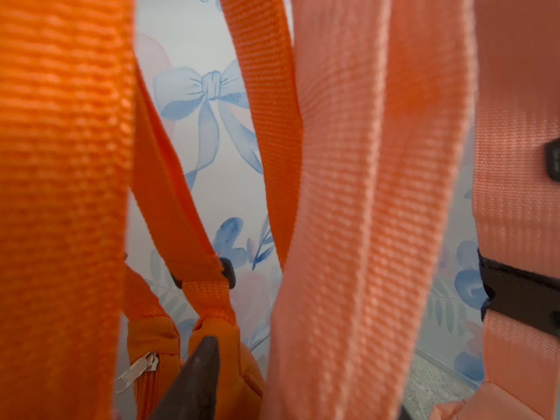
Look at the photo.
What up/down adjustment of the end effector, in its own frame, centers it on the strap near (527, 80)? (Unit: cm) No need to be exact.
Up by 6cm
Would the gripper have to move left or right to meet the black plastic buckle near (533, 298)?
Right
Side offset from my fingertips to the strap near (527, 80)? (Unit: cm) No need to be exact.
Right by 11cm
